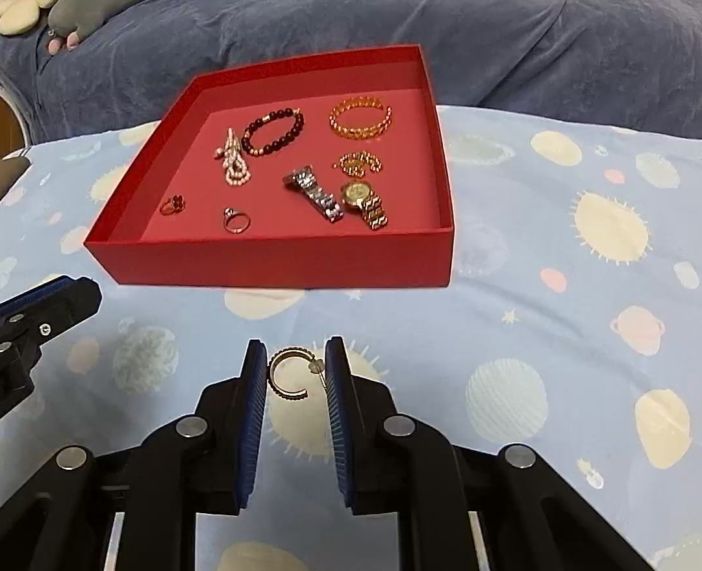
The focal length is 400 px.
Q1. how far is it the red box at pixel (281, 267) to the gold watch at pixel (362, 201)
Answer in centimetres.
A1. 7.5 cm

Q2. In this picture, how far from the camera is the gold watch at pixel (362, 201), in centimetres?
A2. 26.3 cm

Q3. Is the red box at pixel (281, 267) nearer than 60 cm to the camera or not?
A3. yes

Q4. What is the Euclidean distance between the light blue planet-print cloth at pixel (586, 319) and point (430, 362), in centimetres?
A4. 10.0 cm

